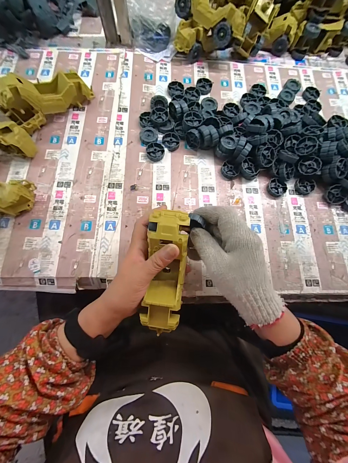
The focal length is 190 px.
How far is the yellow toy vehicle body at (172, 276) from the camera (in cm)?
26.4
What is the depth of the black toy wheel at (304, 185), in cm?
40.5
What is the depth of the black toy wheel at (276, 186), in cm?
39.9
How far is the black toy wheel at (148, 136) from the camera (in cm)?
40.8
